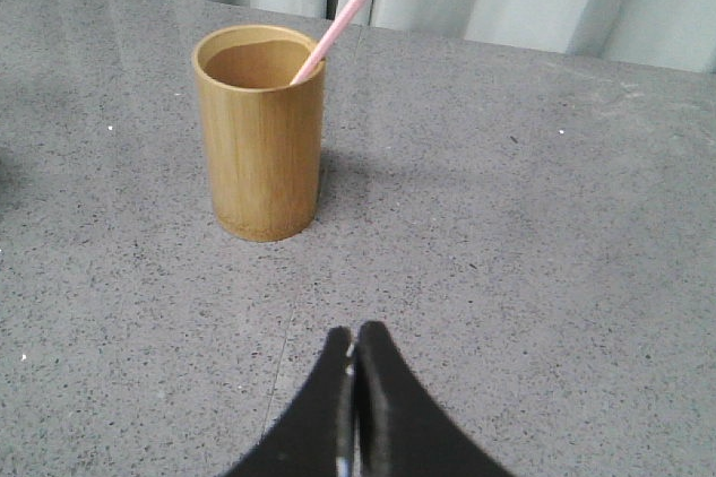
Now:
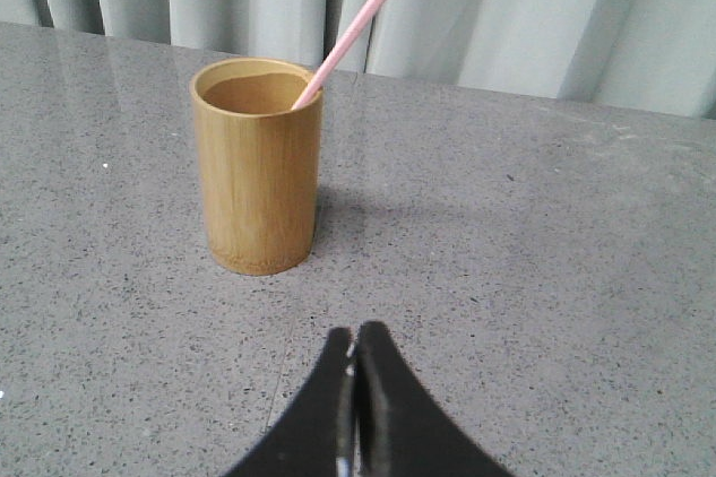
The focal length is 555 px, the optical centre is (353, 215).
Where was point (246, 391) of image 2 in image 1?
[253, 355]
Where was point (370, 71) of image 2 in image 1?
[374, 24]
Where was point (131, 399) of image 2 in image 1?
[146, 363]
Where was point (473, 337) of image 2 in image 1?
[471, 303]
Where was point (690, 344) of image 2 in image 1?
[681, 309]
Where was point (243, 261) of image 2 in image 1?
[249, 229]
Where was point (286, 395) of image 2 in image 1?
[292, 359]
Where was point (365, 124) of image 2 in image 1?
[370, 83]
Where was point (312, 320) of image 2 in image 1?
[316, 286]
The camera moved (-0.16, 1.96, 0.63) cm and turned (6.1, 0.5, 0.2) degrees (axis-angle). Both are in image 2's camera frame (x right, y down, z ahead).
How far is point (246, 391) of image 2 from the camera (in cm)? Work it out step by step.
Same point in image 1: (253, 355)
Lens distortion: small
Without the rotation = (253, 355) rotated by (-6.1, -0.5, -0.2) degrees = (245, 421)
Shift in y = 421 − 391 = 30 px
Pixels from centre = 421 − 215 = 206 px
Depth = (focal length × move down − pixels from centre × move ahead) ÷ shift = (555 × 1.96 − 206 × 0.63) ÷ 30 = (1087.8 − 129.78) ÷ 30 = 958.02 ÷ 30 = 31.9 cm
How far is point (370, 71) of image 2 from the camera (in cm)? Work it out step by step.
Same point in image 1: (374, 24)
Lens distortion: small
Without the rotation = (374, 24) rotated by (-6.1, -0.5, -0.2) degrees = (368, 88)
Shift in y = 88 − 71 = 17 px
Pixels from centre = 88 − 215 = -127 px
Depth = (focal length × move down − pixels from centre × move ahead) ÷ shift = (555 × 1.96 − (-127) × 0.63) ÷ 17 = (1087.8 − (-80.01)) ÷ 17 = 1167.81 ÷ 17 = 68.7 cm
